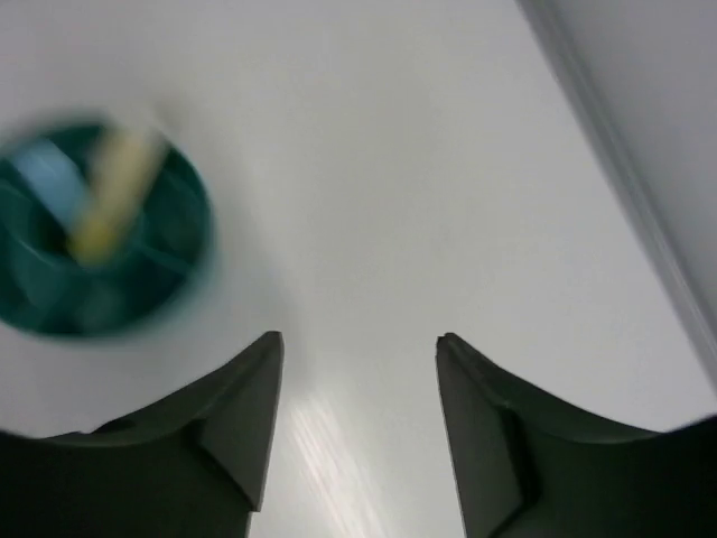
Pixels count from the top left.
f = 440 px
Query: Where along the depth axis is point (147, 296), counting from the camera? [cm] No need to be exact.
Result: 29 centimetres.
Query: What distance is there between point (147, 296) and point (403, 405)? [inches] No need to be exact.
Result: 9 inches.
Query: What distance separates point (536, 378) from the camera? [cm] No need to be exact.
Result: 44 centimetres.
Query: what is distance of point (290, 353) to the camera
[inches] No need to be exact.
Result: 15 inches.
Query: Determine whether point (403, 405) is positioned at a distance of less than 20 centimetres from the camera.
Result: No.
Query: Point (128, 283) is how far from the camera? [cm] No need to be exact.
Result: 29 centimetres.
